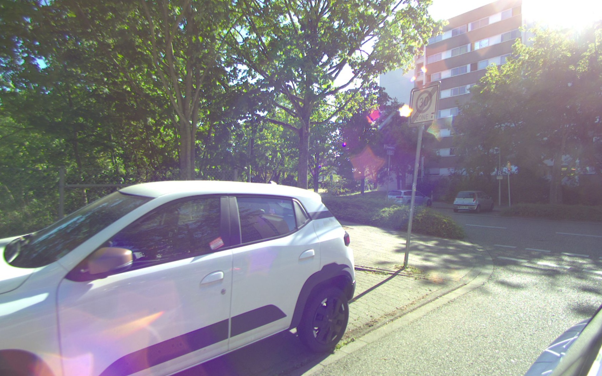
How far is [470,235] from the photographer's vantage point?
10702mm

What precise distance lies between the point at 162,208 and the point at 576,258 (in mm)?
8370

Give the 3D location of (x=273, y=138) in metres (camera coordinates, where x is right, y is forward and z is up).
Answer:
(-4.01, 46.81, 6.73)

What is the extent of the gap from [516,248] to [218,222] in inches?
307

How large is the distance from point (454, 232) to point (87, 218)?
9.86 meters

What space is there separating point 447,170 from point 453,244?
46.6 meters

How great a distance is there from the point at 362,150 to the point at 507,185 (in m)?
15.7

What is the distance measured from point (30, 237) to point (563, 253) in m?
9.51

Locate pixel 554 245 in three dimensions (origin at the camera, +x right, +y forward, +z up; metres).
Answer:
(6.47, 8.61, -1.43)

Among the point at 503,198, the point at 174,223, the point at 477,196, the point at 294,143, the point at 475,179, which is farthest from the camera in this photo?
the point at 294,143

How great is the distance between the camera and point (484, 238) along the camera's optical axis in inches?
386

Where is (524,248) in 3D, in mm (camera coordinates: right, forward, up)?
(5433, 8177, -1421)

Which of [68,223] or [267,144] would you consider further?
[267,144]

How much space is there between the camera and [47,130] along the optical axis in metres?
6.23

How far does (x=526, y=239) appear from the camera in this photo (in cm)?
980

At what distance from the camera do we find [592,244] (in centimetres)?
887

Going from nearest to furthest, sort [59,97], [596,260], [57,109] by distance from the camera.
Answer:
[596,260]
[57,109]
[59,97]

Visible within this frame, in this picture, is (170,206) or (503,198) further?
(503,198)

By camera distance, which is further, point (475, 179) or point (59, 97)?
point (475, 179)

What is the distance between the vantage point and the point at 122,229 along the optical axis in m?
2.92

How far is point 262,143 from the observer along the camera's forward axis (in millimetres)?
49629

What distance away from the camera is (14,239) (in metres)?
2.37

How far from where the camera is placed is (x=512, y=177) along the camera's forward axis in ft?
99.7
